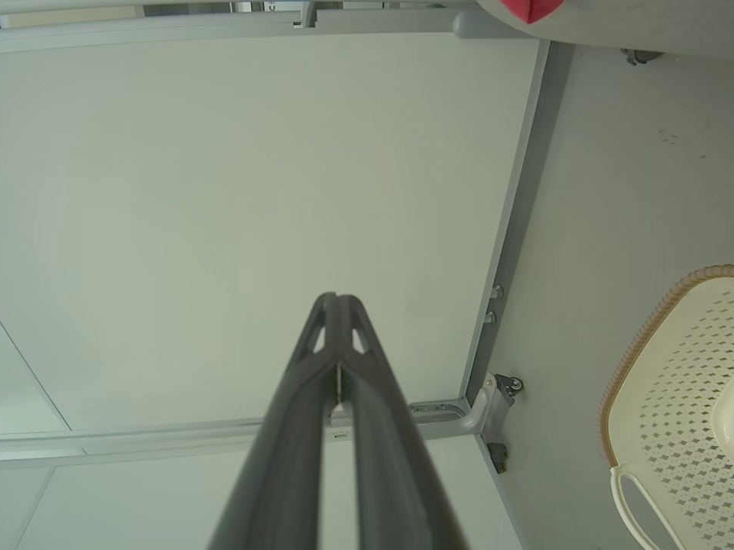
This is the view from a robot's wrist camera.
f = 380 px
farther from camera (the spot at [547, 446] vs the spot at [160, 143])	the spot at [547, 446]
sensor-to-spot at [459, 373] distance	1101 mm
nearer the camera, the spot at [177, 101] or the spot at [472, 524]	the spot at [177, 101]
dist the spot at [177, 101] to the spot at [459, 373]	964 mm
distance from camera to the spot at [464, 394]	1154 mm
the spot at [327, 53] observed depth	624 mm
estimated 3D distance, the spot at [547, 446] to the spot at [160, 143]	1019 mm
